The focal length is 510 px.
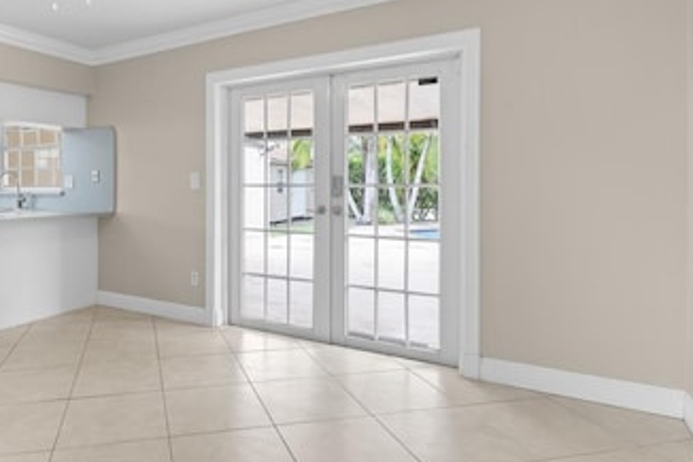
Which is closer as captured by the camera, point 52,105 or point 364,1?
point 364,1

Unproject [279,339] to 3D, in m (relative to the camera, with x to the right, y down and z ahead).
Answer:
(-0.56, 0.83, 3.96)

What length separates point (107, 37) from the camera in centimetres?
405

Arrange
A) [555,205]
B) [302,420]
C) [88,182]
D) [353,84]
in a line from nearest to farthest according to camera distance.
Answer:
[302,420], [555,205], [353,84], [88,182]

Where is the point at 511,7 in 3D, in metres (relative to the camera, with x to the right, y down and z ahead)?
(0.87, -1.28, 3.20)

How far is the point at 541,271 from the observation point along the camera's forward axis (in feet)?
10.6

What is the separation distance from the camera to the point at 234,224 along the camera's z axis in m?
4.22

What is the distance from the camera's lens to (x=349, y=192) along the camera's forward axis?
150 inches

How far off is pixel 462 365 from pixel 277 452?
1515 millimetres

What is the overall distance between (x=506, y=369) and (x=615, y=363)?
0.52 meters

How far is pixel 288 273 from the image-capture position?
4093 mm

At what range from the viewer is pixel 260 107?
409 cm

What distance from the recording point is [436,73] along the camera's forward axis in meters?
3.52

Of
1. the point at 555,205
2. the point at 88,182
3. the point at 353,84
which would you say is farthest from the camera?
the point at 88,182

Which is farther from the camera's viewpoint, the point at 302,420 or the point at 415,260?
the point at 415,260

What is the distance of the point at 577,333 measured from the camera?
318 cm

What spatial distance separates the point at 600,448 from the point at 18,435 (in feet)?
8.56

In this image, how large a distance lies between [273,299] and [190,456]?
6.86ft

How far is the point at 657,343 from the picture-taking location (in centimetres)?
303

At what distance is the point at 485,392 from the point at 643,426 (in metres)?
0.69

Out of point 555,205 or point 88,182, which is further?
point 88,182

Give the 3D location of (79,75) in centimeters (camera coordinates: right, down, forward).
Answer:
(-252, -147, 435)

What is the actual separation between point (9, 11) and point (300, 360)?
10.8 ft
